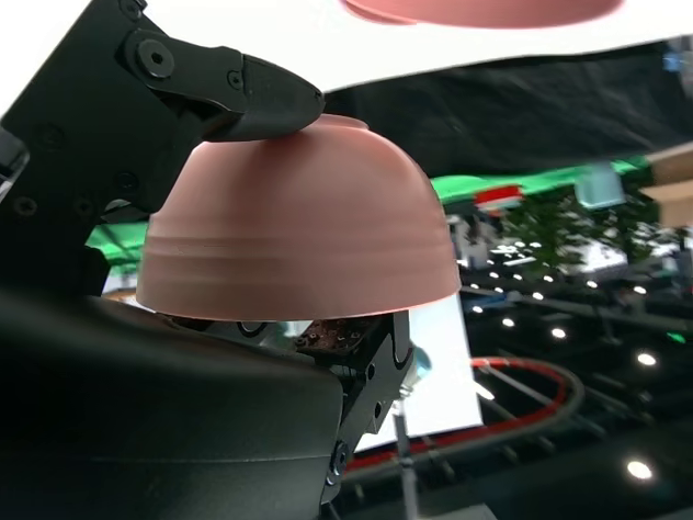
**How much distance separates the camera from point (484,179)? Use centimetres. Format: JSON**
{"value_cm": 84.1}

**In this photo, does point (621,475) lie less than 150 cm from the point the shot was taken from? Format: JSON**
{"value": false}

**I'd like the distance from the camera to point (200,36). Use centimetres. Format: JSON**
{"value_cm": 32.5}

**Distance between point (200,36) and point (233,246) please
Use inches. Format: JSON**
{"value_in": 11.1}

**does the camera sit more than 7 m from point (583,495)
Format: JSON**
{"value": false}

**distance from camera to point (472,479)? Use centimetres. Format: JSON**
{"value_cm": 365.1}

